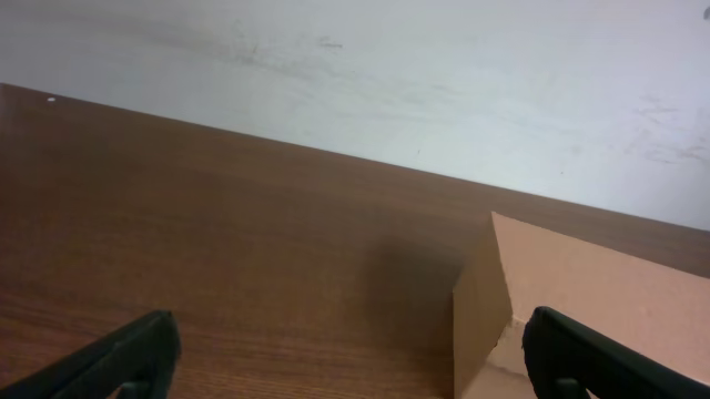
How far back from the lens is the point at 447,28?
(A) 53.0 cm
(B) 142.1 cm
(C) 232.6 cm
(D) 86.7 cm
(A) 53.0 cm
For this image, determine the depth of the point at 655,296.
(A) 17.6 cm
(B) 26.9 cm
(B) 26.9 cm
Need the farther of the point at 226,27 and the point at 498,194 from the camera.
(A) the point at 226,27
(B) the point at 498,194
(B) the point at 498,194
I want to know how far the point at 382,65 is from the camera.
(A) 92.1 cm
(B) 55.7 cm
(B) 55.7 cm
